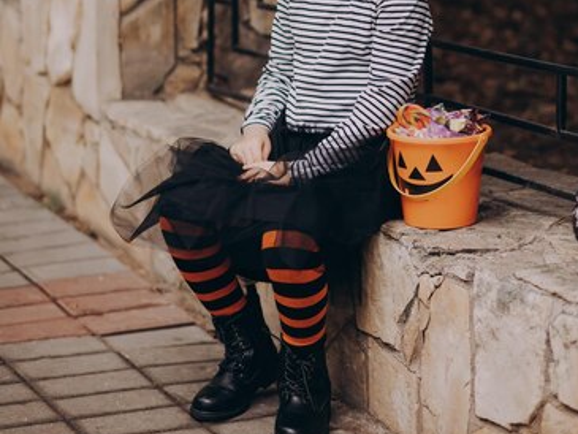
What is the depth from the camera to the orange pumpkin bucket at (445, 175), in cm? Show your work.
Edge pixels: (438, 106), (438, 231)
Physical size parallel to the image plane ≈ 27.8 cm
Size in the image = 231 - 106 = 125 px
Focal length ≈ 1720 px
Depth = focal length * physical size / size in the image = 1720 * 27.8 / 125 = 382.5 cm
